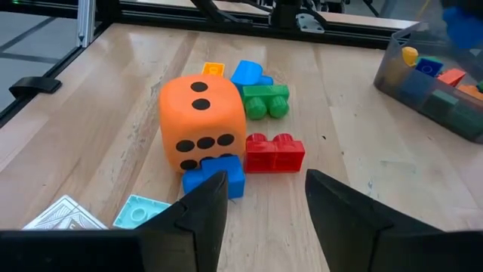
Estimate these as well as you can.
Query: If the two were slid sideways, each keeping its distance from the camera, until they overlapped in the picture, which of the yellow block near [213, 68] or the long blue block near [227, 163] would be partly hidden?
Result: the yellow block
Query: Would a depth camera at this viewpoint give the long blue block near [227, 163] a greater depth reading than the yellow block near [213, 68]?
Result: no
